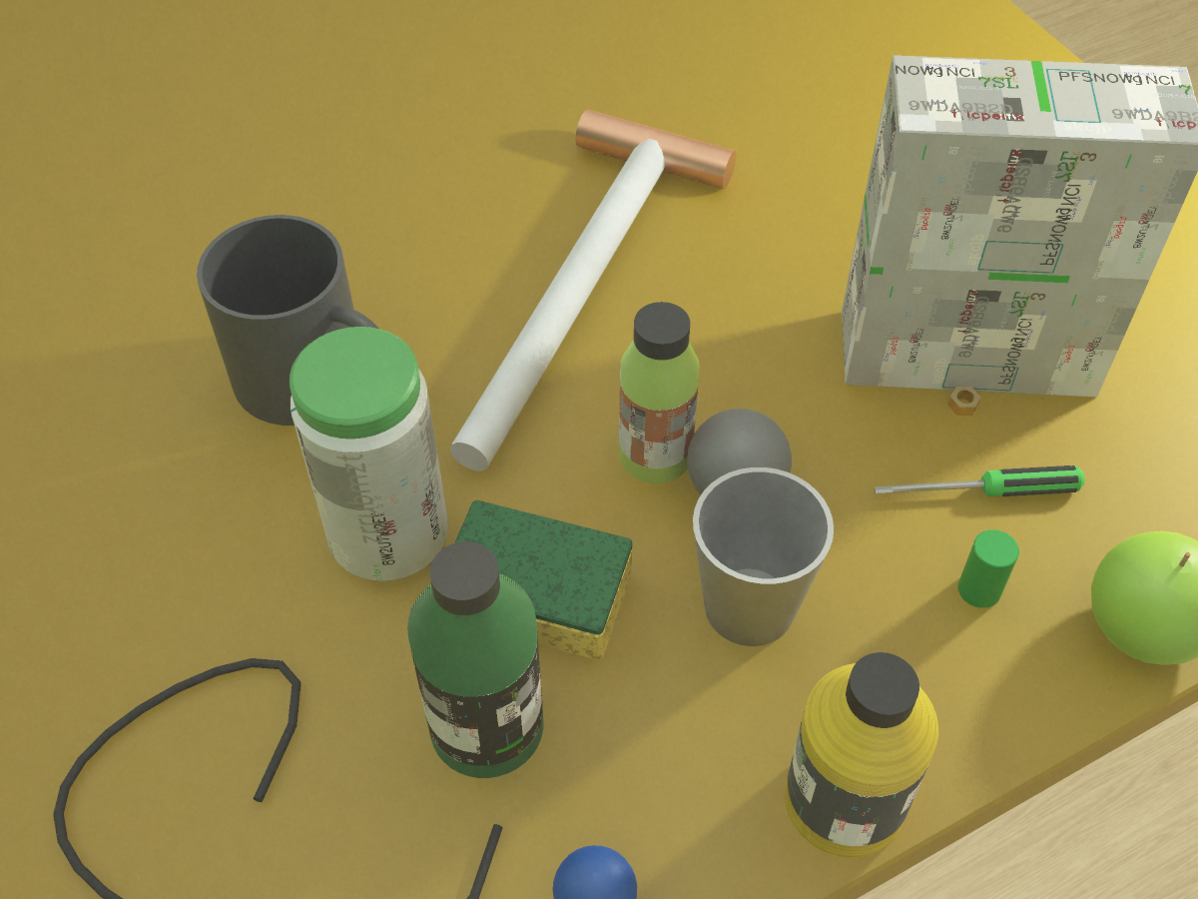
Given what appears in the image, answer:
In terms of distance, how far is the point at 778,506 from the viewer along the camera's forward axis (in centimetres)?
74.5

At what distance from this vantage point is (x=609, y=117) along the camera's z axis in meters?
0.98

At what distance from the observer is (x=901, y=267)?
2.578ft

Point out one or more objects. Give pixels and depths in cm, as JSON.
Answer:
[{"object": "bottle", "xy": [477, 663], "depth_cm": 62.8}, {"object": "nut", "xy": [966, 396], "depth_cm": 86.1}]

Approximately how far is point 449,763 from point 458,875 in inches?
2.23

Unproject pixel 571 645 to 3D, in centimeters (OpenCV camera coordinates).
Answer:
(-1.5, 10.5, 75.0)

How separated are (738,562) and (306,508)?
25.1cm

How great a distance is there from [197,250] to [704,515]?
0.42m

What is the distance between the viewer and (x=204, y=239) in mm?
948

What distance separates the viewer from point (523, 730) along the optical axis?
692 millimetres

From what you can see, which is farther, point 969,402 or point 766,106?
point 766,106

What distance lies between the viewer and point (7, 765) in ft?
2.36

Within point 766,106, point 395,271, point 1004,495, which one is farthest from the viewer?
point 766,106

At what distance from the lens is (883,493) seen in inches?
32.33

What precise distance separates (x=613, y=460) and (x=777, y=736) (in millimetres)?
196

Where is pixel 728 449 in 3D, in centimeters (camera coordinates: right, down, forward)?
(7.1, 0.0, 77.1)

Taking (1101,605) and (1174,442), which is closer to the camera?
(1101,605)

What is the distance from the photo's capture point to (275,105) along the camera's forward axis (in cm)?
103.1
